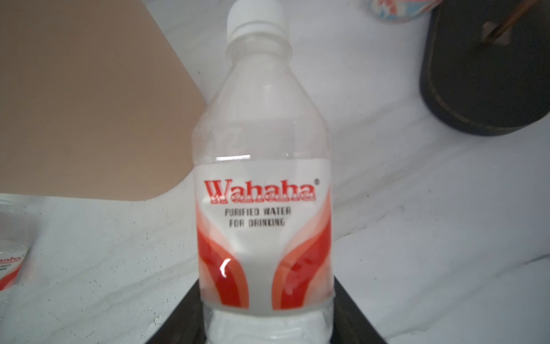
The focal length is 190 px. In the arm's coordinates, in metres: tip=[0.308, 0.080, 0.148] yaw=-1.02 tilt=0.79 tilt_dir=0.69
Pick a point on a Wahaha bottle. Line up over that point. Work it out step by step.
Wahaha bottle: at (265, 178)
Going straight down, the gripper lands at: (270, 281)
Error right in the picture ~ 0.004 m
Error up in the picture ~ 0.036 m
Picture right, in the arm's axes = (cos(yaw), sin(yaw)) = (cos(-1.02), sin(-1.02)) = (0.523, -0.852)
Picture up, in the arm's axes = (-sin(yaw), cos(yaw)) = (0.852, 0.523)
Move = error right * picture right + error up * picture up = 0.004 * (0.523, -0.852) + 0.036 * (0.852, 0.523) = (0.033, 0.015) m
Target = tip + move = (0.308, 0.080) + (0.033, 0.015) = (0.341, 0.095) m
Distance to move = sqrt(0.033**2 + 0.015**2) = 0.036 m
Lined up already (within 0.02 m)? 0.036 >= 0.02, so no
